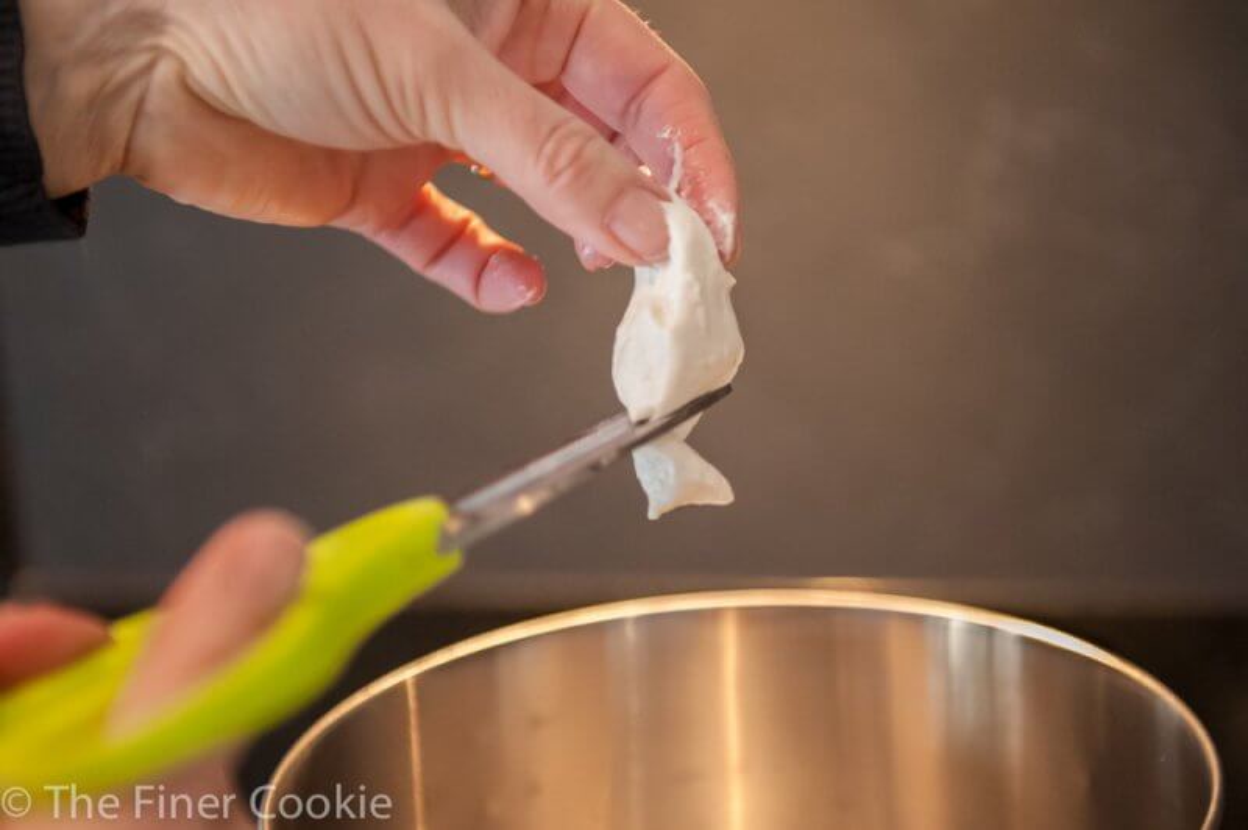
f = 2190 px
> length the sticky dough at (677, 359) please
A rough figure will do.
Approx. 78 millimeters
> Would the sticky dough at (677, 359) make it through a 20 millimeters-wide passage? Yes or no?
No
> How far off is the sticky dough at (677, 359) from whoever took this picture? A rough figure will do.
Approx. 551 millimeters
